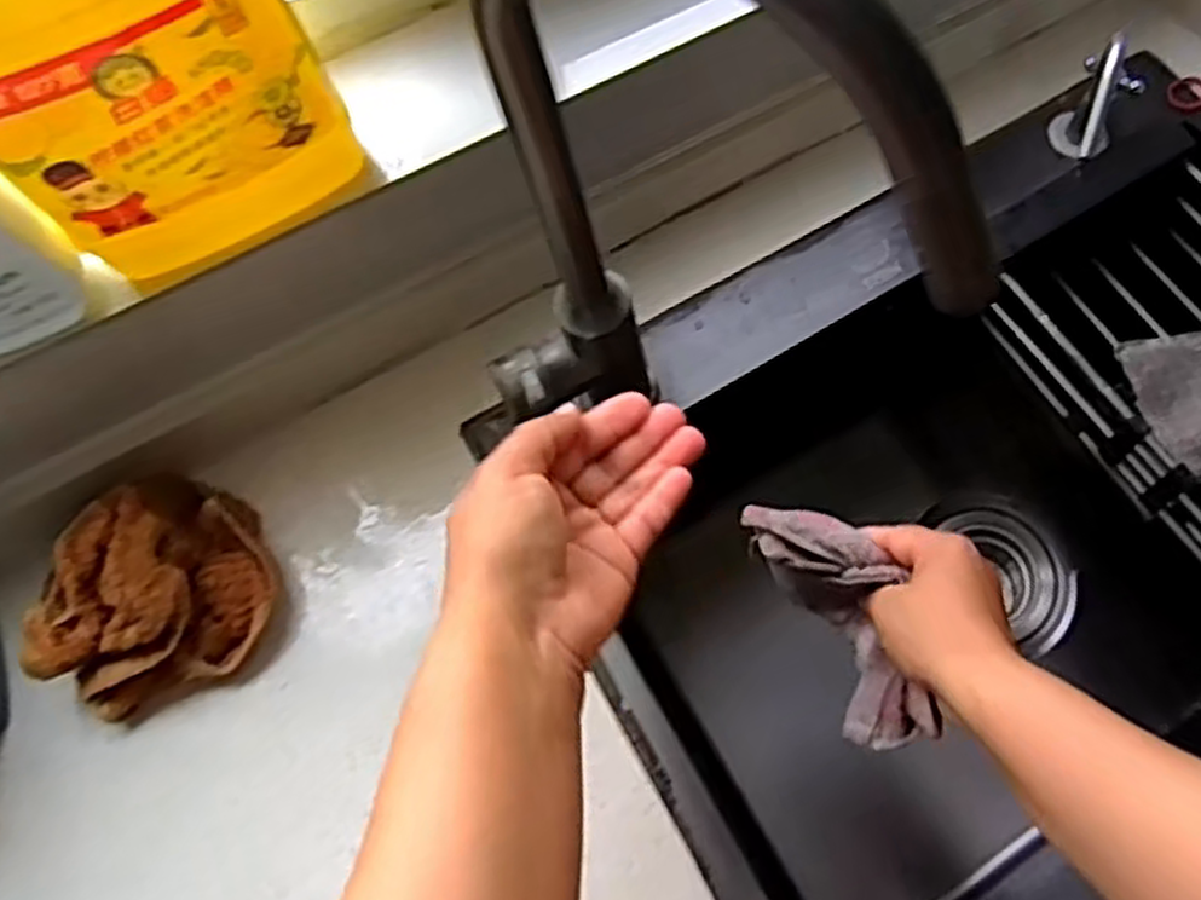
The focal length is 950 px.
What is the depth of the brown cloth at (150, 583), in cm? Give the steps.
Edges: (30, 608), (277, 608)
Physical size ≈ 13.8 cm
Size in the image = 277 - 30 = 247 px
Depth = focal length · physical size / size in the image = 950 · 13.8 / 247 = 53.1 cm
